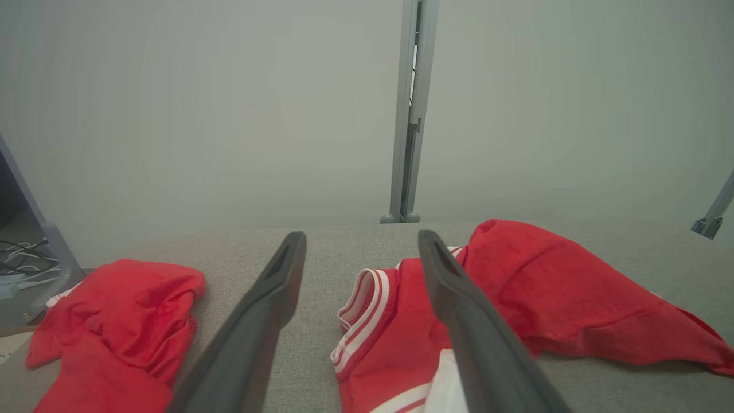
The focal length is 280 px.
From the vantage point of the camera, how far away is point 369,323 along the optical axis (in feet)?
0.770

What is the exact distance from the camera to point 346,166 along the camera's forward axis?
73.0cm

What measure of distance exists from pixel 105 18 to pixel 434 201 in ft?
2.825

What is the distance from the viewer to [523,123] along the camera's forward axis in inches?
28.00

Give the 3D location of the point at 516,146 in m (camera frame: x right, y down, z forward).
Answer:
(0.397, -0.192, 0.741)

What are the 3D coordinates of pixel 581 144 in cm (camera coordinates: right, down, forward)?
(57.9, -20.0, 74.3)

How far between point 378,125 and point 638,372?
61.9 centimetres

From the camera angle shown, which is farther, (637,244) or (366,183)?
(366,183)

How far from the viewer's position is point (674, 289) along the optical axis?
35.1 centimetres

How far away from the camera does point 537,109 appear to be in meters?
0.696

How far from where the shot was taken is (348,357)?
23.3 cm

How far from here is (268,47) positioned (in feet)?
1.957

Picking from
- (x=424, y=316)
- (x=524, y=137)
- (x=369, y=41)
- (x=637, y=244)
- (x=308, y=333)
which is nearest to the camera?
(x=424, y=316)

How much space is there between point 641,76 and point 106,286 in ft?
3.659

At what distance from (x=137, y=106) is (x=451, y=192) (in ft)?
2.648

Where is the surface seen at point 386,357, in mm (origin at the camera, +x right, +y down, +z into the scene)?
(16, 111, 225)

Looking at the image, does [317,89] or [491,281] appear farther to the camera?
[317,89]

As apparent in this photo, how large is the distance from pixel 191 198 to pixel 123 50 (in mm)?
355

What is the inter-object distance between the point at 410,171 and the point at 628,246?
0.476 metres

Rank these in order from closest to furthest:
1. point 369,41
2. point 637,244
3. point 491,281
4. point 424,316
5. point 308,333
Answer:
point 424,316 < point 491,281 < point 308,333 < point 637,244 < point 369,41

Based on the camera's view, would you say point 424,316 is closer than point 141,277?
Yes

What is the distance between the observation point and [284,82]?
2.067ft

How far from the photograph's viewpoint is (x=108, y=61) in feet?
1.904
